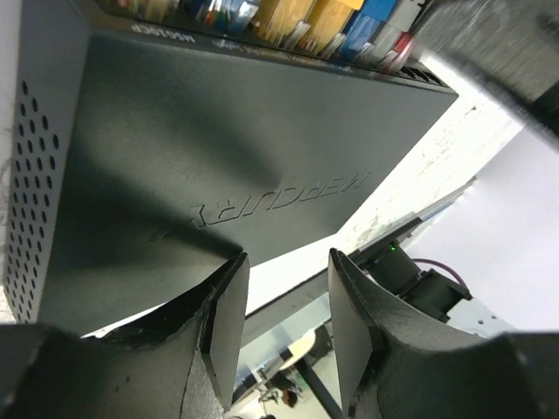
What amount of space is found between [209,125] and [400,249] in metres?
0.511

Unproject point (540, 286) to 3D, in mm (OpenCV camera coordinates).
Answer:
(500, 148, 693)

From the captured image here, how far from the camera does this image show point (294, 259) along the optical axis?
0.316 meters

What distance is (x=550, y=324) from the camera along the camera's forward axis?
27.40 inches

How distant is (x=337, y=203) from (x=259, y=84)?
0.337 ft

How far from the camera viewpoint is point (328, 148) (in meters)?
0.121

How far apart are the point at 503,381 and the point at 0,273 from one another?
0.129m

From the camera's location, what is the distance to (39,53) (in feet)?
0.201

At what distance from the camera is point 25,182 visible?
80 millimetres

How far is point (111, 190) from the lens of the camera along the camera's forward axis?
0.244ft

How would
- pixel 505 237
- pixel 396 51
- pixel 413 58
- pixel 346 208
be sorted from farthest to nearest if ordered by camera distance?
pixel 505 237, pixel 346 208, pixel 413 58, pixel 396 51

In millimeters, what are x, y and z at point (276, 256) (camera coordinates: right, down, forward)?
(-1, 22, 176)

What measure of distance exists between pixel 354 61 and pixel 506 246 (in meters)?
0.759

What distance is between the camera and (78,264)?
0.087 meters

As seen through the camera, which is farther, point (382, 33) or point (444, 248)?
point (444, 248)

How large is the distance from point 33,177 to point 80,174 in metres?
0.016

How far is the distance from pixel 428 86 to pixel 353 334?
0.324 ft

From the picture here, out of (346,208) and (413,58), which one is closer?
(413,58)

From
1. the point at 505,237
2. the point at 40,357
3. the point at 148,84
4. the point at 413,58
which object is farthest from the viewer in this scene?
the point at 505,237

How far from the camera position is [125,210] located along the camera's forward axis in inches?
3.24

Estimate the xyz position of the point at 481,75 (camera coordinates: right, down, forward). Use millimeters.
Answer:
(68, -45, 122)

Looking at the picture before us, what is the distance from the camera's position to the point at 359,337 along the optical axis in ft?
0.251

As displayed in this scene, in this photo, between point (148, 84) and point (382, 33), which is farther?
point (382, 33)
